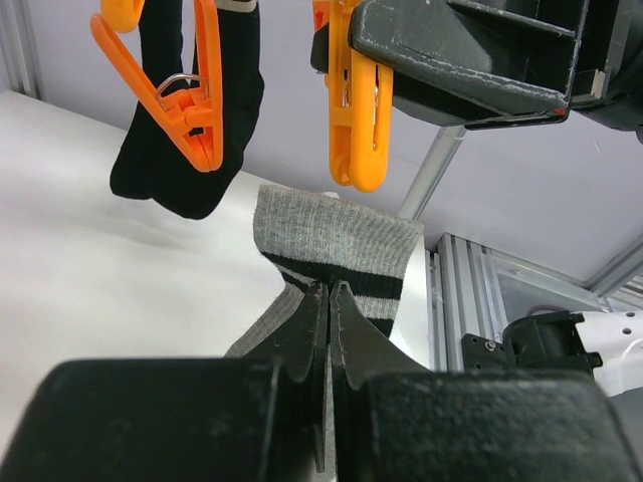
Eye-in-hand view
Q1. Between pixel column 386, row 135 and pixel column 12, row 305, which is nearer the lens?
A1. Pixel column 386, row 135.

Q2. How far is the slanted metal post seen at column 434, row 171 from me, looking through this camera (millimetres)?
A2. 376 millimetres.

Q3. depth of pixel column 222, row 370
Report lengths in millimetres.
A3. 34 millimetres.

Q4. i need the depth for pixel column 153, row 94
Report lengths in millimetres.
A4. 116 millimetres.

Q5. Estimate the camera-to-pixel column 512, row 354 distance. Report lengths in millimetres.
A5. 392 millimetres.

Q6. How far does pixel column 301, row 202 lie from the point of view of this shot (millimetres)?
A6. 140 millimetres.

